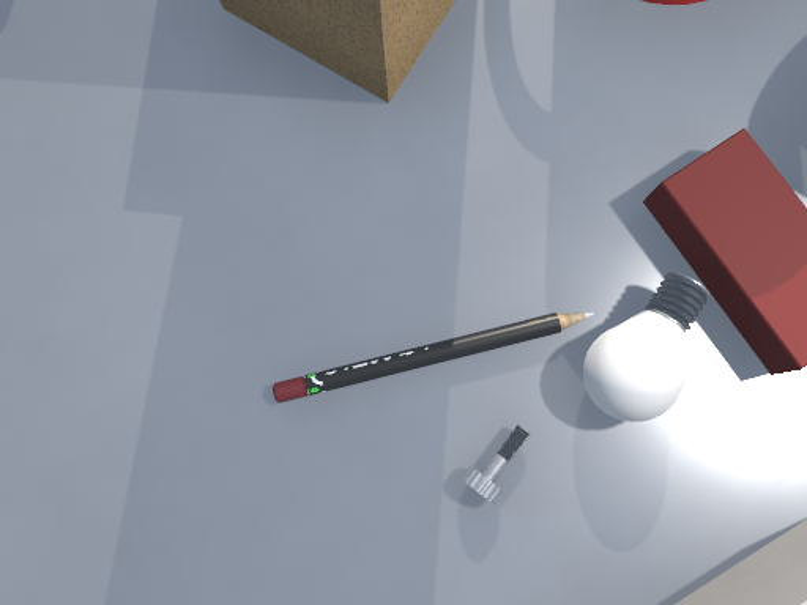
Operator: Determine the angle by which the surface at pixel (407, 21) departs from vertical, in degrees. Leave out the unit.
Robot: 0
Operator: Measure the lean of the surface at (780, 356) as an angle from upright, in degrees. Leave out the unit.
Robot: 1
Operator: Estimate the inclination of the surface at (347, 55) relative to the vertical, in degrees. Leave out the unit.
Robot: 0
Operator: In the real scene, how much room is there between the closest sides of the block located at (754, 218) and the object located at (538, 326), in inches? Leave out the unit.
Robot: 1.6
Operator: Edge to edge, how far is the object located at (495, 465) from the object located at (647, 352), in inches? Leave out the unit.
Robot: 1.0
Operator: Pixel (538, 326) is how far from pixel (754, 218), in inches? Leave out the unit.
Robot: 3.3
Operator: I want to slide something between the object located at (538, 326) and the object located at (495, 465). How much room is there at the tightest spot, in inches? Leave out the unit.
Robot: 1.1
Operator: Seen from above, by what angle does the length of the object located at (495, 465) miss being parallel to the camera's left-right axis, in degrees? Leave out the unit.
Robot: 52
